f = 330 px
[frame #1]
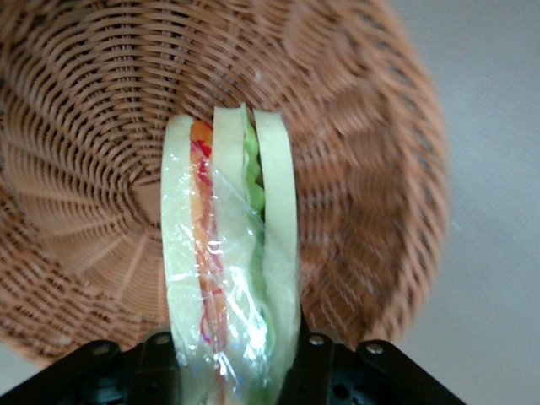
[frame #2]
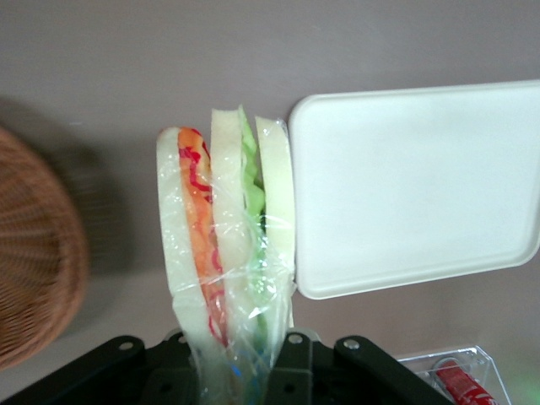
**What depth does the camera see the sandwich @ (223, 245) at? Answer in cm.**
~12.3 cm

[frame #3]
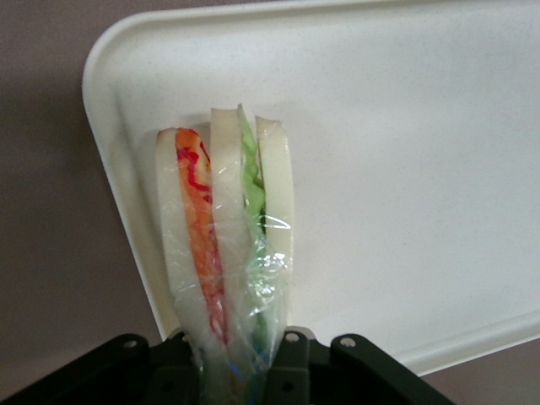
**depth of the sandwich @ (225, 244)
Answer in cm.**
~10.8 cm

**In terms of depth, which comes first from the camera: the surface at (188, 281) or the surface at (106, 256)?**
the surface at (188, 281)

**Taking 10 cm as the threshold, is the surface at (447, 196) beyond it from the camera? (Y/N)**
Y

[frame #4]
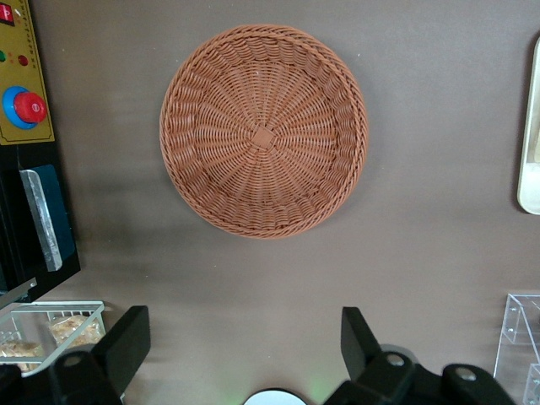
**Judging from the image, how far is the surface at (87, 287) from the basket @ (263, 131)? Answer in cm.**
~45.3 cm

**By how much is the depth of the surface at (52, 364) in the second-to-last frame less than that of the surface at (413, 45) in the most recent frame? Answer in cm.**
25.7 cm

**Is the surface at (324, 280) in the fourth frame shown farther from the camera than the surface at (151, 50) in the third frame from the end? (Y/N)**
Y

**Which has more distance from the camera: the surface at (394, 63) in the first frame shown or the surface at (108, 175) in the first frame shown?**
the surface at (108, 175) in the first frame shown

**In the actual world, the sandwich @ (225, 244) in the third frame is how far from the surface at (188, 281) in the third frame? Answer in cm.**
~1.7 cm

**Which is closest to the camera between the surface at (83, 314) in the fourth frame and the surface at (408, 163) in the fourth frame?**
the surface at (408, 163) in the fourth frame

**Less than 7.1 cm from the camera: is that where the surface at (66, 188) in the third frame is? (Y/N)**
N

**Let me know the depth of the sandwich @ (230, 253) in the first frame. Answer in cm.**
~11.5 cm

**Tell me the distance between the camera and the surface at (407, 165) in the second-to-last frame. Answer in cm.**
~19.7 cm

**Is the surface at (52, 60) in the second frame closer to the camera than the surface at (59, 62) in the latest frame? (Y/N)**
Y

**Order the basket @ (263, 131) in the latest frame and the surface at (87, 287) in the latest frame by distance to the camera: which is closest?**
the basket @ (263, 131) in the latest frame

